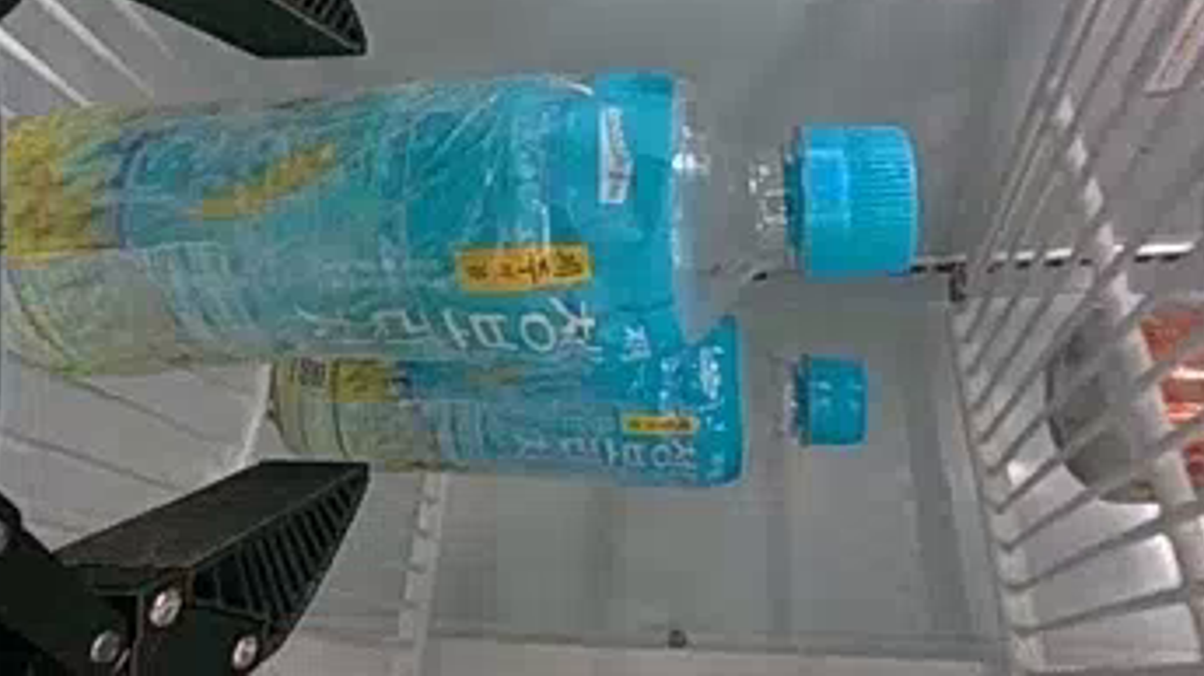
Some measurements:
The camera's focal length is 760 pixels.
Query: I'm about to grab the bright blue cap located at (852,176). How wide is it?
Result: 2.3 cm
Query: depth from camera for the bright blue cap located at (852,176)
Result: 14.3 cm
